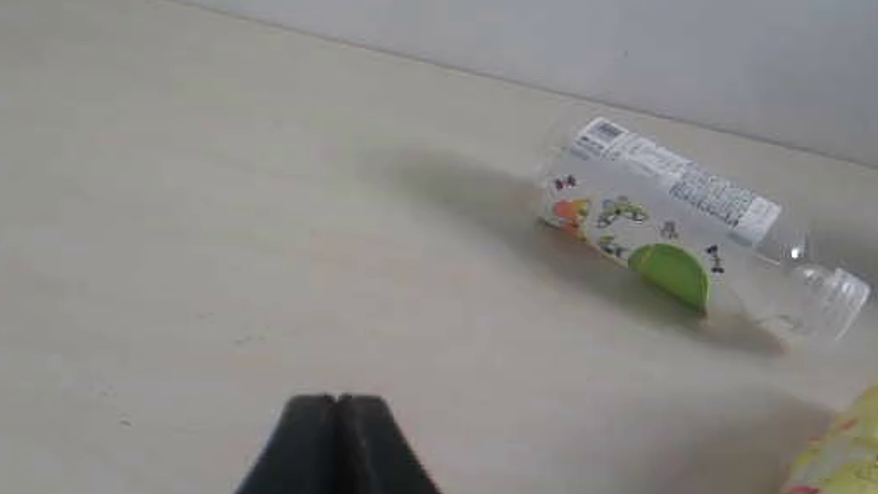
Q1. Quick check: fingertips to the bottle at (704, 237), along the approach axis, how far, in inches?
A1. 12.5

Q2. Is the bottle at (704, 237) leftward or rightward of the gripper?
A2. right

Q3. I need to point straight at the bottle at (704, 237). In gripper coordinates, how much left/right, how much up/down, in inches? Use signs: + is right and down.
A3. 7.5, 3.4

